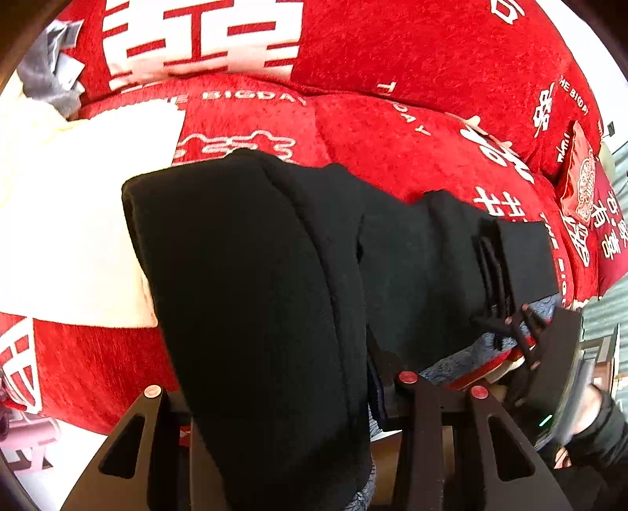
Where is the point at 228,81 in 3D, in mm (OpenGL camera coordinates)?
(-153, 325, -313)

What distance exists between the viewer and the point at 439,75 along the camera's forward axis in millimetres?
320

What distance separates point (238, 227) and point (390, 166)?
0.298m

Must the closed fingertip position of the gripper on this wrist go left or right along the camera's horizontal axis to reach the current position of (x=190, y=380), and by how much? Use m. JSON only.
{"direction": "left", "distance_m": 0.033}

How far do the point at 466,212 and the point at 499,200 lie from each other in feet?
0.603

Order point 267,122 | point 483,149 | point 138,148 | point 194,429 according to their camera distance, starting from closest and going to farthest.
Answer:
1. point 194,429
2. point 138,148
3. point 267,122
4. point 483,149

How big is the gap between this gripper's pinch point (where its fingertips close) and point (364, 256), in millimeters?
99

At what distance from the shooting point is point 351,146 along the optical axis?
317 mm

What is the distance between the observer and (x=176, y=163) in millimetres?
212

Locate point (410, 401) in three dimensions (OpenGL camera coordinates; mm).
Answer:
(31, -43, -66)

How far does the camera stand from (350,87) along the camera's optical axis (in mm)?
378

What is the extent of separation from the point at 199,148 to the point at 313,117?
0.211 meters

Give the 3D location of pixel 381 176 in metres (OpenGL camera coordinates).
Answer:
(0.086, 0.118, -0.293)

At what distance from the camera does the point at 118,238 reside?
16.6cm

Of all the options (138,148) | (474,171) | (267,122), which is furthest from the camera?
(474,171)

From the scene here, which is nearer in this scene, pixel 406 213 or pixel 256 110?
pixel 406 213

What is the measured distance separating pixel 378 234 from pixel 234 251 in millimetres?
180

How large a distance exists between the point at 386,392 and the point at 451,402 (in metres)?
0.024

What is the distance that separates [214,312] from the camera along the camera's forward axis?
5.7 cm

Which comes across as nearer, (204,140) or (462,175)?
(204,140)

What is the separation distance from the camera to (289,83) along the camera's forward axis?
0.367 metres

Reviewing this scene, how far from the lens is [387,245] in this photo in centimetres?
22.2

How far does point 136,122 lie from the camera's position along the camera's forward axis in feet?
0.692

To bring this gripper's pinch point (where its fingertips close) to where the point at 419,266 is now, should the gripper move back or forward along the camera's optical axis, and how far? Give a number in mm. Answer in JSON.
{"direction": "forward", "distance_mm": 98}

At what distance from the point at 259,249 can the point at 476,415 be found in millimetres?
82

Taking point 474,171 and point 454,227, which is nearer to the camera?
point 454,227

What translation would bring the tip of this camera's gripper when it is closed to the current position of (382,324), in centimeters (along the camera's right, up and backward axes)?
(5.8, -1.5, -7.1)
